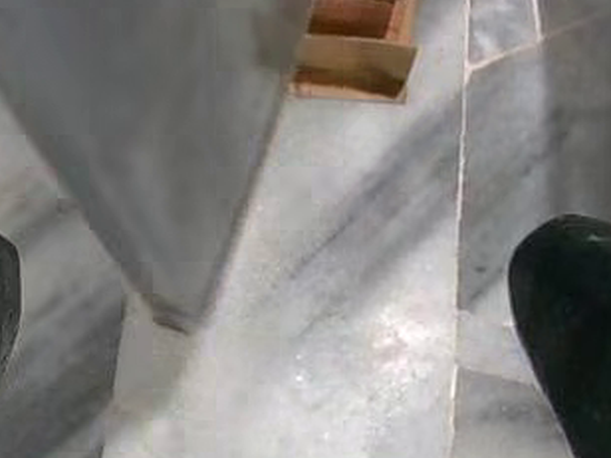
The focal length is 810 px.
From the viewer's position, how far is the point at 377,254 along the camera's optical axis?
2.493ft

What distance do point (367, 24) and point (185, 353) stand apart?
13.47 inches

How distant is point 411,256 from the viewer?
0.760 metres

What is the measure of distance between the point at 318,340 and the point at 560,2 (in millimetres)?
426

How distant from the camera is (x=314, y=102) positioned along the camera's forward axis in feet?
2.636

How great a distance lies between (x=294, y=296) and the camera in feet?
2.449

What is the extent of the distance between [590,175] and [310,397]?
338 millimetres

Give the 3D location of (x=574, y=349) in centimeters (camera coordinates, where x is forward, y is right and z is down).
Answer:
(9.0, 2.9, 1.3)

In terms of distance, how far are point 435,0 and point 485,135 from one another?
0.156 metres

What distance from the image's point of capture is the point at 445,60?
2.696 ft

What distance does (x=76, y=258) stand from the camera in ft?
2.485

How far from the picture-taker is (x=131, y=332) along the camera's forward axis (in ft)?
2.411

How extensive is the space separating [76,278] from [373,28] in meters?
0.361

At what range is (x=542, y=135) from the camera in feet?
2.629

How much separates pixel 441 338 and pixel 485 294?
0.189ft

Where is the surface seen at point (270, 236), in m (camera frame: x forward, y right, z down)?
(0.762, -0.034, 0.008)

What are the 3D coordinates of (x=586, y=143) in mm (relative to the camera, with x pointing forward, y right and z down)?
(801, 265, -81)

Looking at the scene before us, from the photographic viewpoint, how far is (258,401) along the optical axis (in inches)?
28.33
